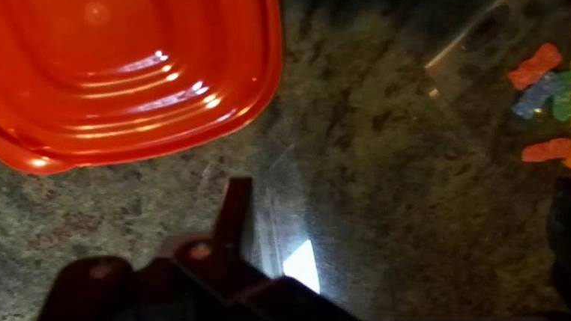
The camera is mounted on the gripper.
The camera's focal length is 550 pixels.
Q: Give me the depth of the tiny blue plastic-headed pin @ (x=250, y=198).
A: This photo doesn't show any tiny blue plastic-headed pin.
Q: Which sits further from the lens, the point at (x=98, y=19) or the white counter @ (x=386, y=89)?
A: I don't see a white counter.
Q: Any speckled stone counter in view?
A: Yes
